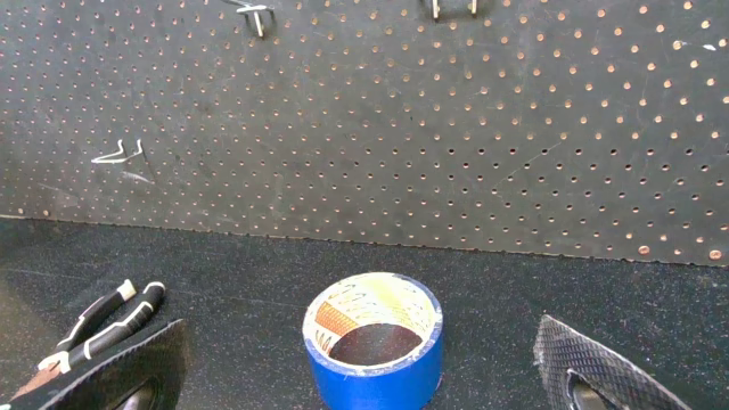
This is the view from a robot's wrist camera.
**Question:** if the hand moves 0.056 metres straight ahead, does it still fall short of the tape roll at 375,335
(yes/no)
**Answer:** yes

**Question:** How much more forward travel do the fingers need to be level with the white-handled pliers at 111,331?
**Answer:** About 12.2 centimetres.

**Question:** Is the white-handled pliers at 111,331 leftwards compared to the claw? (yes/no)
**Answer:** yes

